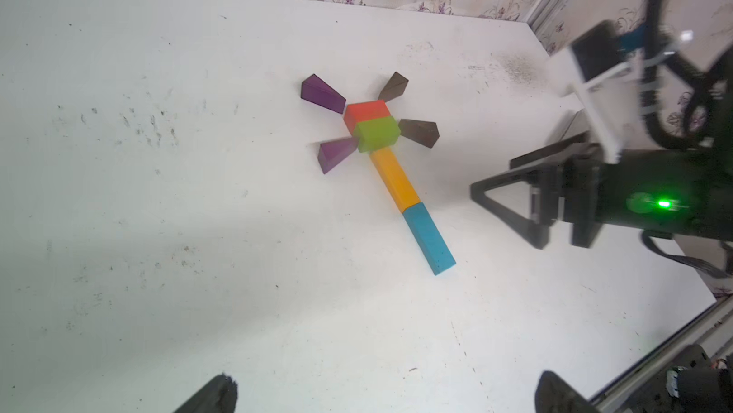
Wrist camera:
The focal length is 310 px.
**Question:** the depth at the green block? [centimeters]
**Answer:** 42.6 cm

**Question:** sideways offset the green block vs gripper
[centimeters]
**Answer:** Left by 1.1 cm

